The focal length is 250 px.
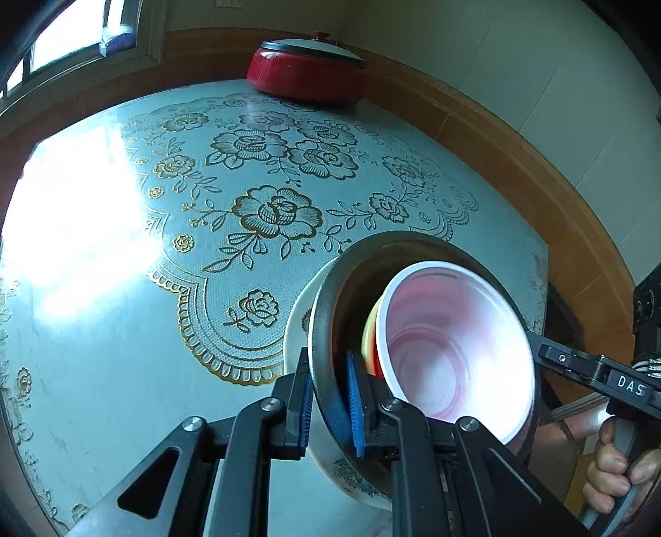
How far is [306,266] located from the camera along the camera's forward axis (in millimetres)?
226

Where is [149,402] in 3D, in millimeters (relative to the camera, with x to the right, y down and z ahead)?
(-121, 78, 127)

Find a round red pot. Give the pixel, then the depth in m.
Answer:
(308, 77), 0.428 m

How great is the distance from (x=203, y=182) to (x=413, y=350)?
27.6 cm

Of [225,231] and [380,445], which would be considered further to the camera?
[225,231]

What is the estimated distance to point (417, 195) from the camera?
36.3 centimetres

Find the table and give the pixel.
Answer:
(103, 372)

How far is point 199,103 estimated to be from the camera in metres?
0.386

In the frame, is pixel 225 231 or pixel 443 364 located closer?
pixel 443 364

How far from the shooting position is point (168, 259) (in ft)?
0.621

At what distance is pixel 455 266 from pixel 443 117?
138.4 centimetres

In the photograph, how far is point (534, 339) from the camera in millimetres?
133

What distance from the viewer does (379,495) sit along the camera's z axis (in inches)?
3.94

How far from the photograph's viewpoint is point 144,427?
11.7cm

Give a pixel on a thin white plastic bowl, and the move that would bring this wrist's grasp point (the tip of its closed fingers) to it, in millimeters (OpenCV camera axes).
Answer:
(455, 343), offset (91, 5, 33)

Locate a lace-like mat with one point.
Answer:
(265, 215)

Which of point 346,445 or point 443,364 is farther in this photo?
point 443,364

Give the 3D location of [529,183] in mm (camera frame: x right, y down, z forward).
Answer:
(996, -523, 890)

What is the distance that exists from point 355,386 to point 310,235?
0.184 meters

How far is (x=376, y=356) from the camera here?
0.109 meters

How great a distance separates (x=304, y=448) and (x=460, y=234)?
0.366 m
